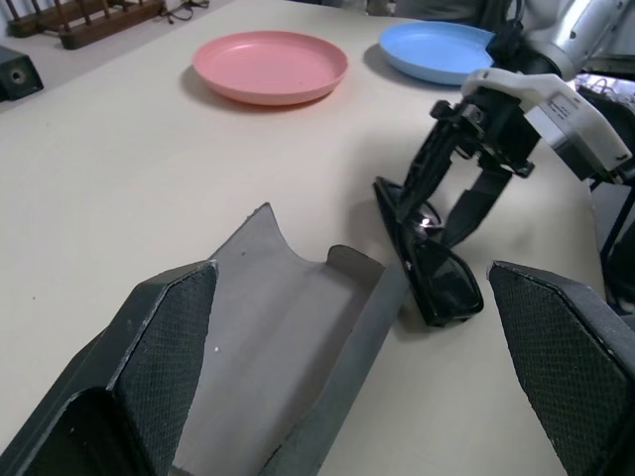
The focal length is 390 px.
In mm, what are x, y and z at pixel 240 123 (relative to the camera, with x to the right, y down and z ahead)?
(-80, -120, 399)

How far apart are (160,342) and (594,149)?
22.1cm

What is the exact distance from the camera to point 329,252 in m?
0.263

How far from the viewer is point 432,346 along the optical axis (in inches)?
8.97

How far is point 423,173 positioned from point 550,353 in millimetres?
200

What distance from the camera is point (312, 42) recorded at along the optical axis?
531 mm

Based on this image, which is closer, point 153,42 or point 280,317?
point 280,317

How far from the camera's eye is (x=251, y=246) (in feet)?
0.868

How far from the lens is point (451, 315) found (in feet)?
0.764

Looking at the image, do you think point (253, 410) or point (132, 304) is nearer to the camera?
point (132, 304)

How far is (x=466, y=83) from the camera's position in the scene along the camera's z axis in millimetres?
258

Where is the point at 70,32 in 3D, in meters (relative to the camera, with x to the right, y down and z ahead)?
(-0.342, -0.287, 0.530)

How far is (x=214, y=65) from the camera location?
49.3cm

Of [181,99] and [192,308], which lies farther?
[181,99]

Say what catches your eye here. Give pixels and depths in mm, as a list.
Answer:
- case [287,347]: 226 mm

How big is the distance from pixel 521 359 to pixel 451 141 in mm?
193

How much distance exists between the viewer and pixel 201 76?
1.430 ft

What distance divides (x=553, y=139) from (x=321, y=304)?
6.27 inches
